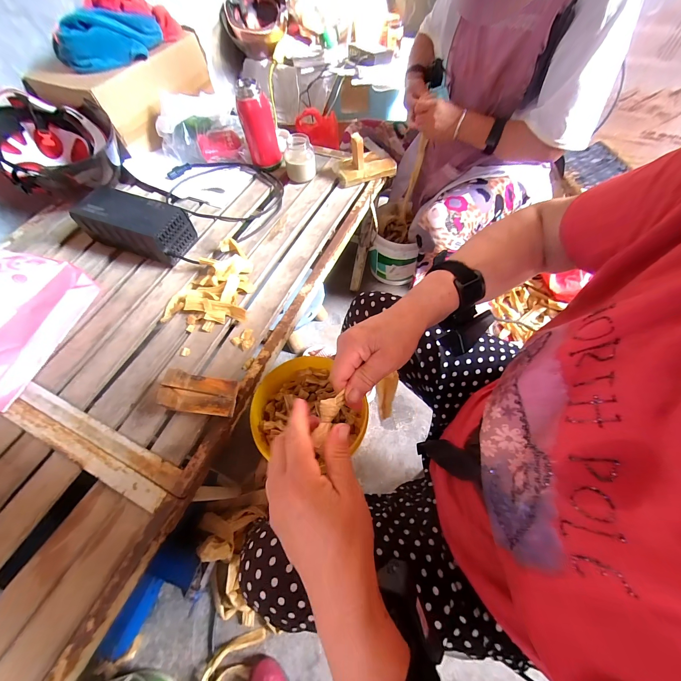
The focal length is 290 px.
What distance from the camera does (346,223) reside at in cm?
70.1

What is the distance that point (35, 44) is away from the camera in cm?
66.3

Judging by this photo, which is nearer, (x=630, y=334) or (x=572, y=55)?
(x=630, y=334)

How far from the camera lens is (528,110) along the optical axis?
0.67 meters

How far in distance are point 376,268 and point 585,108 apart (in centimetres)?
64.8

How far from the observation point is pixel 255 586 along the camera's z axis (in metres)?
0.32

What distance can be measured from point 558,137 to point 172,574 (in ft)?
4.00

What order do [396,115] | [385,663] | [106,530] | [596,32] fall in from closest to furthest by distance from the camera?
[385,663]
[106,530]
[596,32]
[396,115]

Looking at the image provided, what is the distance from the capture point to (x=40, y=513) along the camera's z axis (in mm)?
440

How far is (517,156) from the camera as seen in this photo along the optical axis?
66.4 cm

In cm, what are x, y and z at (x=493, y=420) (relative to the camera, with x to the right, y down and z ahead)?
(13.5, 7.1, 25.6)

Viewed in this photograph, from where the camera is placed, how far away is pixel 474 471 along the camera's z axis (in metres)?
0.30

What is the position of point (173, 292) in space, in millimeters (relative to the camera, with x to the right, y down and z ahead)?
(-362, -105, 628)

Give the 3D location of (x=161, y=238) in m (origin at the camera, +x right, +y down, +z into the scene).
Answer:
(-0.369, -0.210, 0.593)

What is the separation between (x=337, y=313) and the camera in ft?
3.45

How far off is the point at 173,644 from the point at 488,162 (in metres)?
1.39

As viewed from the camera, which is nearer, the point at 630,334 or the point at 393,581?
the point at 630,334

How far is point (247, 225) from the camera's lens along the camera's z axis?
70.5 cm

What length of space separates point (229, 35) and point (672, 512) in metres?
1.86

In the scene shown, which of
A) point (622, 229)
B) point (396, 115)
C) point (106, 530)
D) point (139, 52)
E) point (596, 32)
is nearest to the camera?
point (622, 229)

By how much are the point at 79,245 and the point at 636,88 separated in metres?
1.94

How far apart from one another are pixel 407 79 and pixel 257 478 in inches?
43.89
